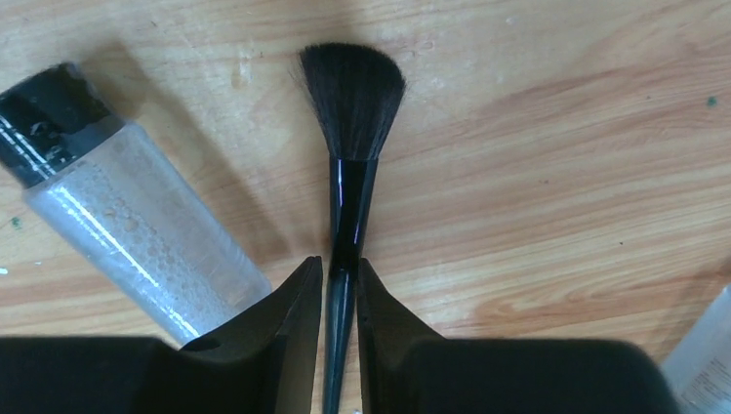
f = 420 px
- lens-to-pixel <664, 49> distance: 127 mm
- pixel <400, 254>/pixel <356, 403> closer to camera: pixel <400, 254>
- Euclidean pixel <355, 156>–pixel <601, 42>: 80 mm
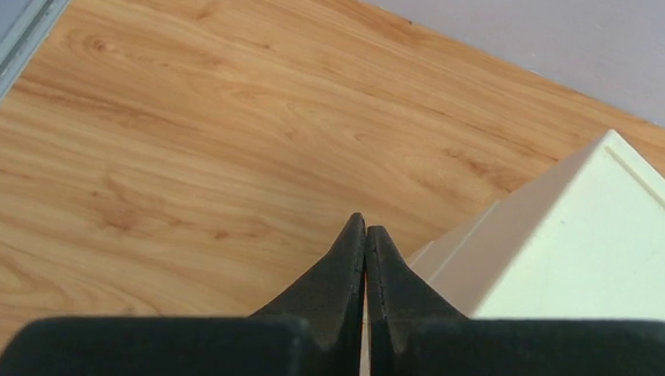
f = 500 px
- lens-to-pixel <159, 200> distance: 371 mm
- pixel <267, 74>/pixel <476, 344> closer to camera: pixel <476, 344>
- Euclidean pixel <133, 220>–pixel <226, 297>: 85 mm
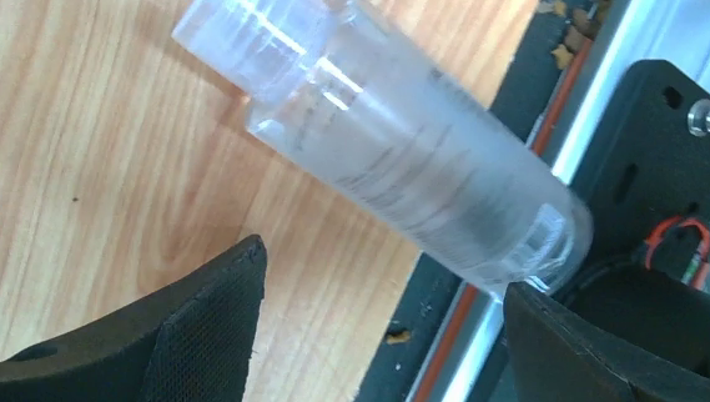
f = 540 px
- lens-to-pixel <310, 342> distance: 169 mm
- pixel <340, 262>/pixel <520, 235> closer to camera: pixel <520, 235>
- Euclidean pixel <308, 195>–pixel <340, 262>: 24 mm
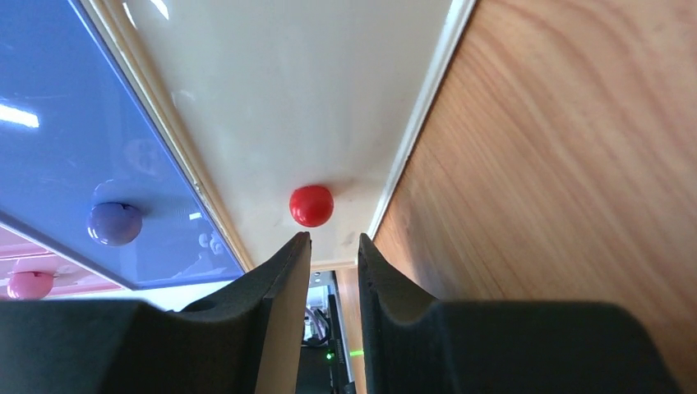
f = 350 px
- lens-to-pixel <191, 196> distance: 142 mm
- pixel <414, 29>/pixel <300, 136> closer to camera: pixel <414, 29>
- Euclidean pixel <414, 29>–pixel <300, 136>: 48 mm
